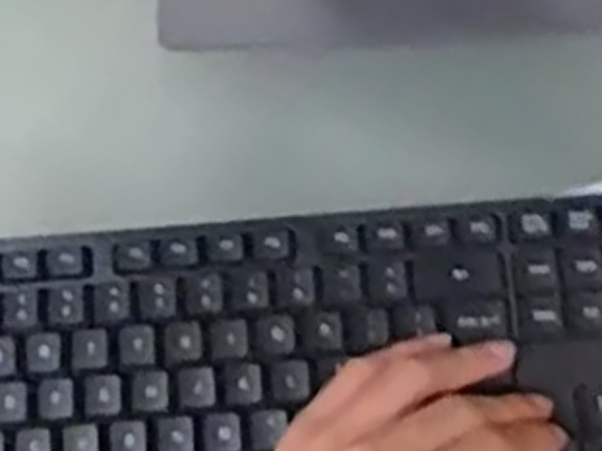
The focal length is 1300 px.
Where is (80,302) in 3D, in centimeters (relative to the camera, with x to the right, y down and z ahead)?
(-9.1, 3.2, 53.8)

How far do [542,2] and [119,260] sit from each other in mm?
226

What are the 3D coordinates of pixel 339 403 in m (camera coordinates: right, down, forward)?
(0.014, 0.067, 0.484)

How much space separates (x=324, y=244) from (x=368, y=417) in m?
0.091

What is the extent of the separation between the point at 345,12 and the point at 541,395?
21.1 cm

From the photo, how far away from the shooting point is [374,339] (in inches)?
20.58

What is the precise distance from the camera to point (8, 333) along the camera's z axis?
53.7cm

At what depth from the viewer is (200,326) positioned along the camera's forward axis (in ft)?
1.741

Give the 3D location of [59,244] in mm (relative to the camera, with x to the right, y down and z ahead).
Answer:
(-102, 8, 550)

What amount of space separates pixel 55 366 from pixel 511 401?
18.5cm

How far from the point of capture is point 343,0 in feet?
2.001

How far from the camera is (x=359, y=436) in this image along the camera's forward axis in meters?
0.464

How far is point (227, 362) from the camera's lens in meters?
0.527

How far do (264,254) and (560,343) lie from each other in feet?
0.415

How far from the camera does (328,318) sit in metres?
0.527

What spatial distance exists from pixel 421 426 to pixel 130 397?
12.6 centimetres

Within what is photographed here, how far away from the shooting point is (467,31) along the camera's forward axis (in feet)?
1.989

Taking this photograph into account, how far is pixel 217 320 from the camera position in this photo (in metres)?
0.531
